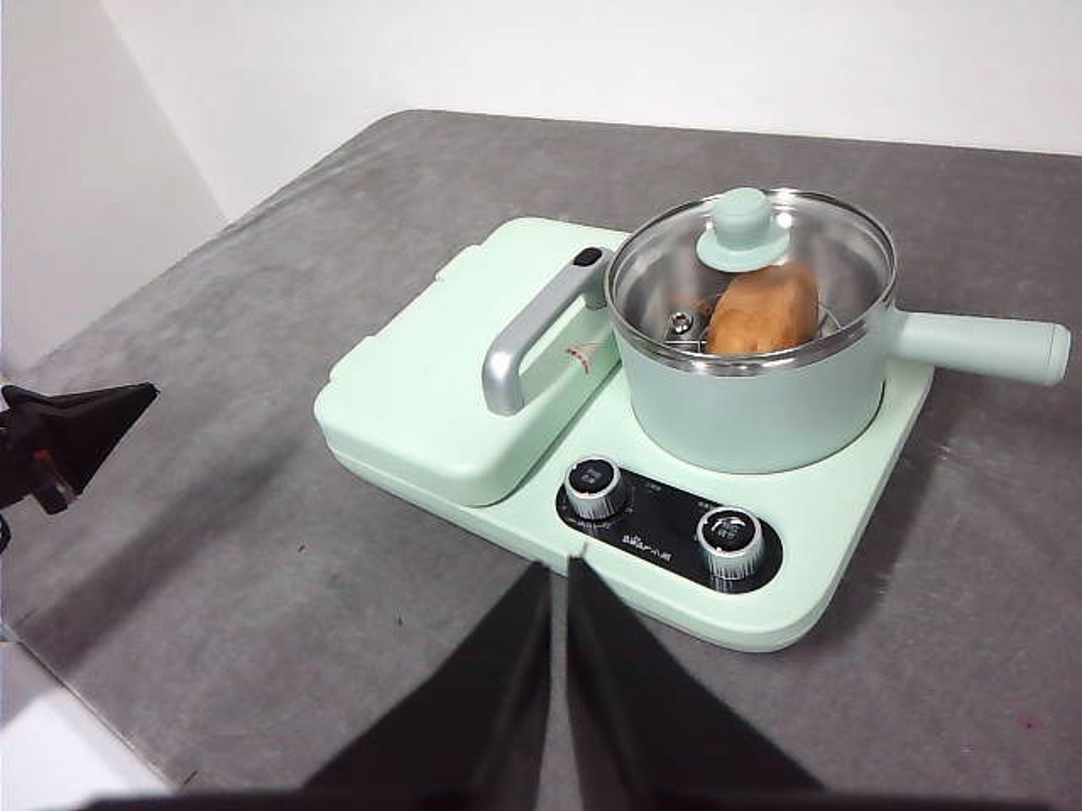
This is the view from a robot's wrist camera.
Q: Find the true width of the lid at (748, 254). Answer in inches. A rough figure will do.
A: 4 in
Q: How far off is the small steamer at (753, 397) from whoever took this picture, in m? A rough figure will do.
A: 0.39 m
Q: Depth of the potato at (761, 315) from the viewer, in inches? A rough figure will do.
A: 16 in
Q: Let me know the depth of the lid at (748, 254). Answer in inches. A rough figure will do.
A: 16 in
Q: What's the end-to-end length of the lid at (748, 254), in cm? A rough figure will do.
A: 15 cm
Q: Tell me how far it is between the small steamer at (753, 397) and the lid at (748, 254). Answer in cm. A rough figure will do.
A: 8 cm
